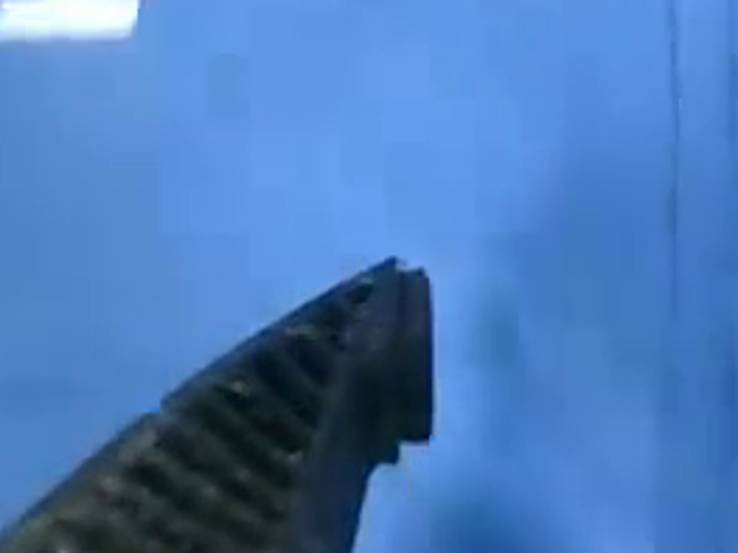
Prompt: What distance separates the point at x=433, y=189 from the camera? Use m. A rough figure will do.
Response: 0.16 m

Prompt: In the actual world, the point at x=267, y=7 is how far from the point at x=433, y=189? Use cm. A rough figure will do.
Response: 3 cm

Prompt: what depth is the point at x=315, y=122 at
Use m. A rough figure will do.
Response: 0.16 m

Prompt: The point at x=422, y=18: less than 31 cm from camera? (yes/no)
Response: yes

